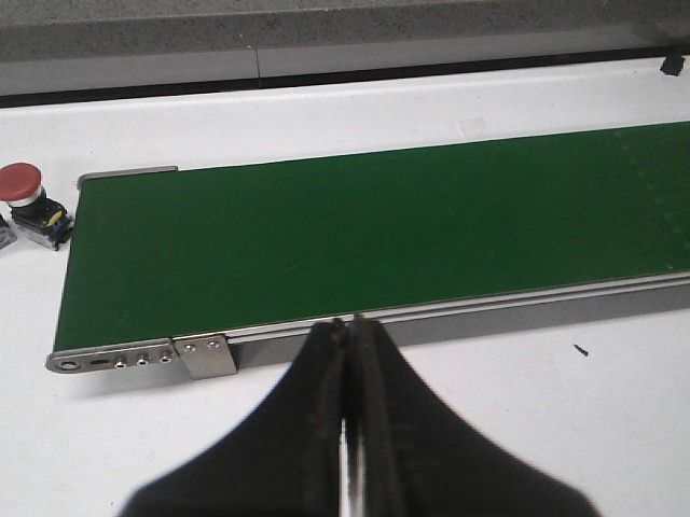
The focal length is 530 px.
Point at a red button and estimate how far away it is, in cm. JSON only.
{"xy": [23, 189], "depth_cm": 41.4}
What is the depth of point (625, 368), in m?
0.421
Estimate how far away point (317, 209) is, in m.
0.416
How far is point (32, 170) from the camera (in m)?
0.425
